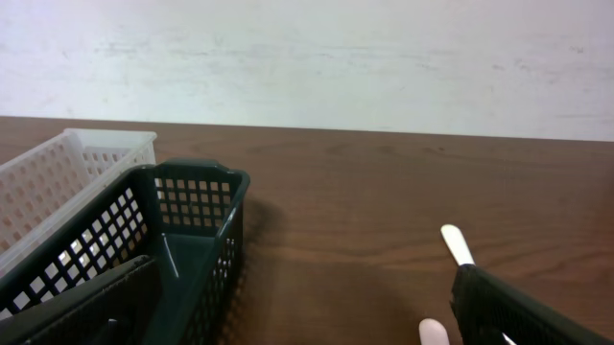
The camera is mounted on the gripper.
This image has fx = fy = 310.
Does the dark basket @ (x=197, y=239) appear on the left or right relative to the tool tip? left
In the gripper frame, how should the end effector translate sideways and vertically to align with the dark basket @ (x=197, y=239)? left: 0.121 m; down: 0.142 m
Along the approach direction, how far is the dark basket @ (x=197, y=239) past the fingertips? 0.212 m
